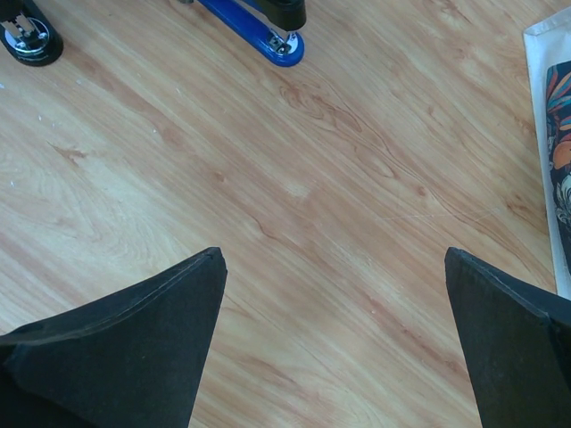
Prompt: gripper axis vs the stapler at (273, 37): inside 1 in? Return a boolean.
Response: False

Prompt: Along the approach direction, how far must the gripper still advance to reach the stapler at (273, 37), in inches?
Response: 9.9 in

